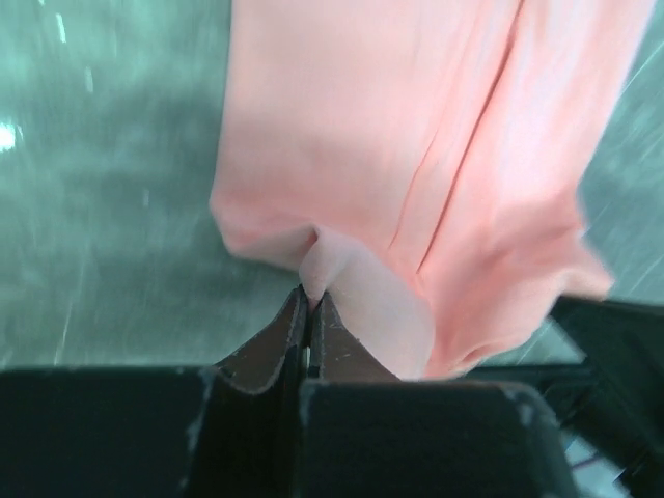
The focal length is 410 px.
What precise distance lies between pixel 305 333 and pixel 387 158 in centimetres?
11.8

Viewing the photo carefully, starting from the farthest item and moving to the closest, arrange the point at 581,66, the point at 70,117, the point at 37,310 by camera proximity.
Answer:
the point at 581,66 → the point at 37,310 → the point at 70,117

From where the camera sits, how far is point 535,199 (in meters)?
0.253

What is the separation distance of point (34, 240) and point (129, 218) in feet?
0.106

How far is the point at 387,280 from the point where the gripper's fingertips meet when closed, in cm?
4.0

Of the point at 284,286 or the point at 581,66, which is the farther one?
the point at 581,66

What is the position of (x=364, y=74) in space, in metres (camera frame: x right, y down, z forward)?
(0.015, -0.077, 0.174)

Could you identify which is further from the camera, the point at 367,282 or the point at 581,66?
the point at 581,66

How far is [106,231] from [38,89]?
0.052 meters

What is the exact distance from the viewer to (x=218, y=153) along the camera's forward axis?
0.534 ft

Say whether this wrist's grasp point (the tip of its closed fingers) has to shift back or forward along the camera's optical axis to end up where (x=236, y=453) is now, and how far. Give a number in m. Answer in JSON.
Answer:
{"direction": "back", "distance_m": 0.102}

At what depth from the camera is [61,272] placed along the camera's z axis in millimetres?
154

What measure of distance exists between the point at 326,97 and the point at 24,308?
14.5 centimetres

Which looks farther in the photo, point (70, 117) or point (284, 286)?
point (284, 286)

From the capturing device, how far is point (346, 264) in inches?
6.05

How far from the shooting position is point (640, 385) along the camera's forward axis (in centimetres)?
18.5

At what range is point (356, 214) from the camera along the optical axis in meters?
0.199

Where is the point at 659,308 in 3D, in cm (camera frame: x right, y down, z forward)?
(15.2, 2.6, 18.6)

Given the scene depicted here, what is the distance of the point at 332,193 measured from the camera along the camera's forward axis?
0.190 metres

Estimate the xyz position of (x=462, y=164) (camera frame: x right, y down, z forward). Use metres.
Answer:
(0.070, -0.046, 0.216)

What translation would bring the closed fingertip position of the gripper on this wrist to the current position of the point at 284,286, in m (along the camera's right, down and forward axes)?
(-0.017, 0.000, 0.056)

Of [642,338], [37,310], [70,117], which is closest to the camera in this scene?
[70,117]

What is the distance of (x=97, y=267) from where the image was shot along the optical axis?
0.523 feet

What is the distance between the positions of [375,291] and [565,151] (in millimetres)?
175

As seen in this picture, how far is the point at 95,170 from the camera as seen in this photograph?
5.73 inches

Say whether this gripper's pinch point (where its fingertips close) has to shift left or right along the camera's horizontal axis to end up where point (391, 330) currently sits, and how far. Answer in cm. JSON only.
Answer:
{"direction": "right", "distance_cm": 3.2}

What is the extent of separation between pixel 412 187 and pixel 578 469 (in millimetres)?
439
